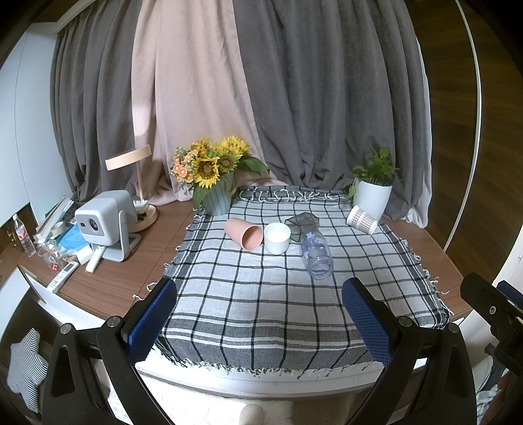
<question>If you walked around to the far side and faced the camera, would the white cup located at x=277, y=233 be on your right or left relative to the lamp located at x=131, y=157?</question>
<answer>left</answer>
<question>Could the gripper sweep through the whole left half of the photo and hit the lamp located at x=131, y=157?</question>
<answer>yes</answer>
